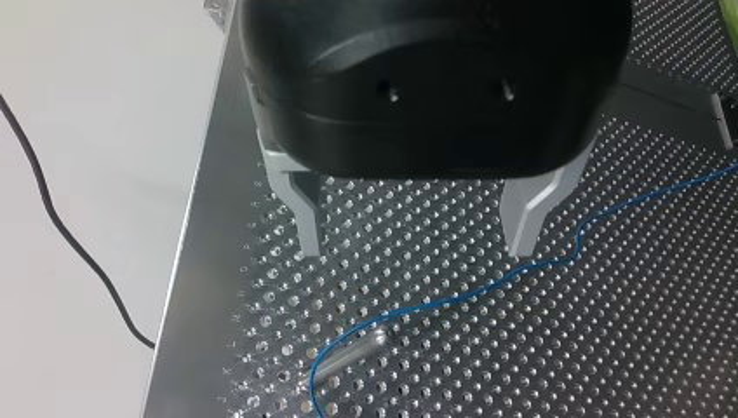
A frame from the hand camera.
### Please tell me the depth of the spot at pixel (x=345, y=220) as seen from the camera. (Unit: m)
0.48 metres.

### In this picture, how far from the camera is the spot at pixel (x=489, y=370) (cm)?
47 centimetres.

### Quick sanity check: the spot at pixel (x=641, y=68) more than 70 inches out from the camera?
No.

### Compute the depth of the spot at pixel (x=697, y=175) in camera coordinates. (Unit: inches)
28 inches.

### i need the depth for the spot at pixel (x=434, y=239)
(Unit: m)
0.51 metres.

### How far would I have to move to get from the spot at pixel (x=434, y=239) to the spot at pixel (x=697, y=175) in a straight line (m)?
0.43 metres.

